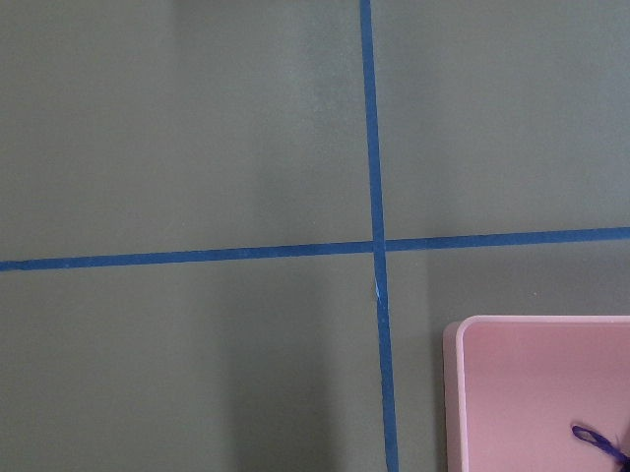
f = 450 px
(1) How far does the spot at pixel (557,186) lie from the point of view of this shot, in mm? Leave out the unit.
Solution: 391
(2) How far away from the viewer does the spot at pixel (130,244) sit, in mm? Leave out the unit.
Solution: 422
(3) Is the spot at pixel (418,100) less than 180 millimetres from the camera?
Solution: No.
